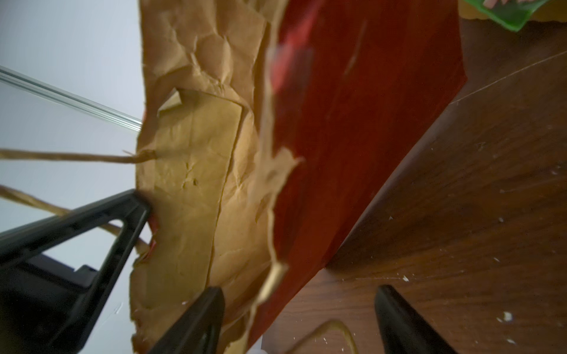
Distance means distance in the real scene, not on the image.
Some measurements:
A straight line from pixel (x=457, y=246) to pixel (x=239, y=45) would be 9 inches long.
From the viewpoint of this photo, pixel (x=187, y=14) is 4 inches away.
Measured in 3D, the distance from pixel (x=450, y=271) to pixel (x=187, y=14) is 10 inches.
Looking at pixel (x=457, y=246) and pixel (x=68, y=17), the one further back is pixel (x=68, y=17).
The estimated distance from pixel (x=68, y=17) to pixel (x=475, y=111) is 33 inches.
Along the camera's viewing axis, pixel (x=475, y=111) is 8 inches out.
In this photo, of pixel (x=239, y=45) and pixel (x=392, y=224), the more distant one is pixel (x=392, y=224).
